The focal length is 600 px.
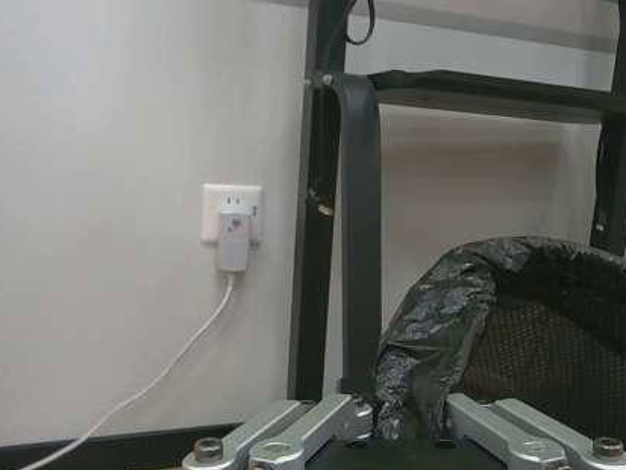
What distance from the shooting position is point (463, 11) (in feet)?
3.06

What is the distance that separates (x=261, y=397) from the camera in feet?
3.10

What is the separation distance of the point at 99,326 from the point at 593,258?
75.3 cm

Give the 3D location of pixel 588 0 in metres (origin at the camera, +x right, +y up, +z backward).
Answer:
(0.474, 0.403, -0.996)

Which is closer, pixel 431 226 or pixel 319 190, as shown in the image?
pixel 319 190

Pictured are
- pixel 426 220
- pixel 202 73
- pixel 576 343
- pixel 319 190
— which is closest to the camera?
pixel 576 343

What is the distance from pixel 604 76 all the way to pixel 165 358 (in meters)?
0.89

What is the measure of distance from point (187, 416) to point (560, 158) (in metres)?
0.77

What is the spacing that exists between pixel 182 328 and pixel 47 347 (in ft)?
0.60

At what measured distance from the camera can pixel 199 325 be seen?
903 millimetres

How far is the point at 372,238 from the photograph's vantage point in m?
0.65

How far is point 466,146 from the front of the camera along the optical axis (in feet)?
3.20

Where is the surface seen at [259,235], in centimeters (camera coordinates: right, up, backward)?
(-7.8, -0.2, -89.8)

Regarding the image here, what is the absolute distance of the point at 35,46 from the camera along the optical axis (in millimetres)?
779

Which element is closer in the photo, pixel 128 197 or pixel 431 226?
pixel 128 197

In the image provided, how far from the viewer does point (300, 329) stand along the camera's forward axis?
796mm

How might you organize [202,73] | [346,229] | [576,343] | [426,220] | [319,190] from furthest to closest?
1. [426,220]
2. [202,73]
3. [319,190]
4. [346,229]
5. [576,343]

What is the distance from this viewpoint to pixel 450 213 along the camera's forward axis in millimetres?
989

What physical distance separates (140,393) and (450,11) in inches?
29.60

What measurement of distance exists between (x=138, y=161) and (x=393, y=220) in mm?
396

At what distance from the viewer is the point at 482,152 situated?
986mm

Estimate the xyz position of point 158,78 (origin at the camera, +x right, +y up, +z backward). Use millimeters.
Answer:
(-208, 212, -826)

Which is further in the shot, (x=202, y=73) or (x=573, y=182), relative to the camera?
(x=573, y=182)
